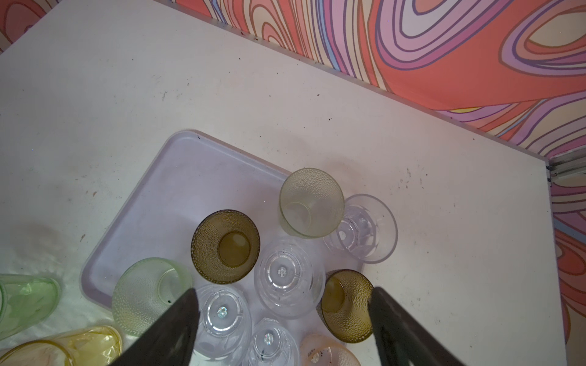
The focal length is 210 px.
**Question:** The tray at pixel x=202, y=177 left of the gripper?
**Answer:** Yes

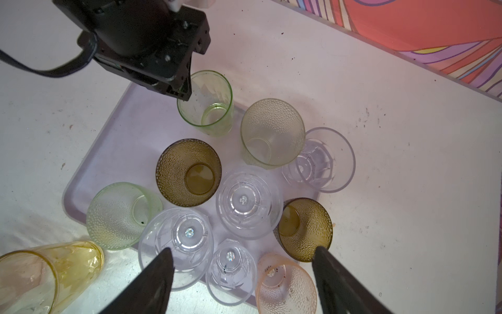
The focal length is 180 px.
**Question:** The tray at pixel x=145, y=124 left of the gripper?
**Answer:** Yes

